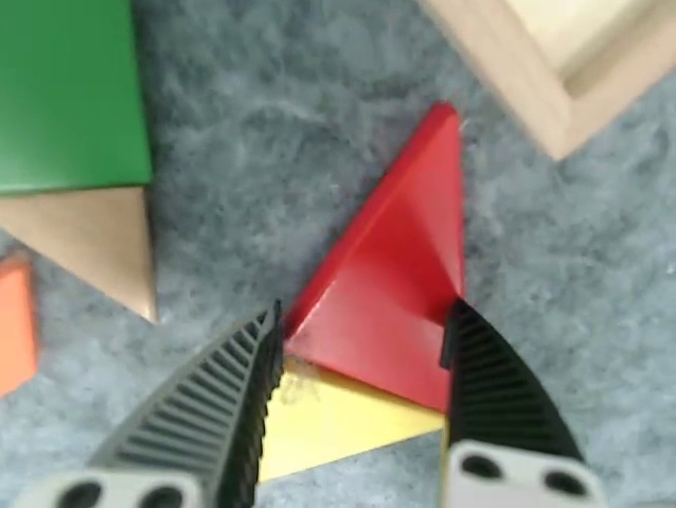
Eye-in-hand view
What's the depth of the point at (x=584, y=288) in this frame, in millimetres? 129 millimetres
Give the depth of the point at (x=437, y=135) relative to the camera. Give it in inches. 3.9 inches
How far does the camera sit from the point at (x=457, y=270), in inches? 4.6 inches
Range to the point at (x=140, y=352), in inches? 4.9 inches
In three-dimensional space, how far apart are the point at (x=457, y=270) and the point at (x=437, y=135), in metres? 0.035 metres
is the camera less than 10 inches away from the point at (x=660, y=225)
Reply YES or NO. YES
